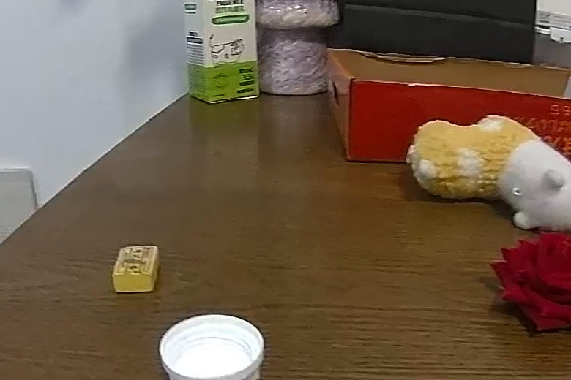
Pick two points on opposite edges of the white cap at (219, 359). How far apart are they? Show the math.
Real span ≈ 4.0 cm
Endpoints: (159, 359), (263, 359)
Span in pixels = 263 - 159 = 104 px
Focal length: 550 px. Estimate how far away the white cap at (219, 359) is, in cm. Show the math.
Depth = focal length · real span / span in pixels = 550 · 4.0 / 104 = 21.2 cm
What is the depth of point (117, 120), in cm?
87.1
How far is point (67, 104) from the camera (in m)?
0.865
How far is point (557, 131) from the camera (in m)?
0.435
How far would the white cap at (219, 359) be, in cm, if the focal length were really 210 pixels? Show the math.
Depth = focal length · real span / span in pixels = 210 · 4.0 / 104 = 8.1 cm
